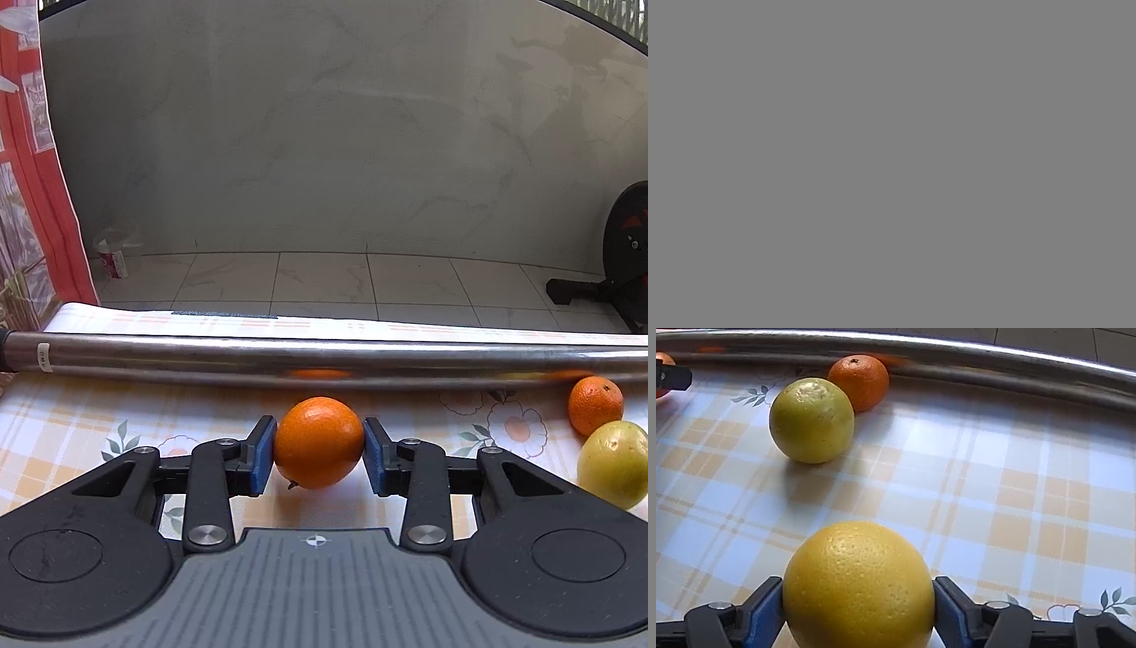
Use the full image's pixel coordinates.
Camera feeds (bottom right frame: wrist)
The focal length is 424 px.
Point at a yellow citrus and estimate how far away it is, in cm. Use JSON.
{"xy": [860, 605], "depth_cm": 11.3}
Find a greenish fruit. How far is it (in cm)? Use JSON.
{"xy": [811, 420], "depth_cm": 21.7}
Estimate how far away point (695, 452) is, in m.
0.266
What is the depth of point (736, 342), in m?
0.312
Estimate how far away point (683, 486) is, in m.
0.249
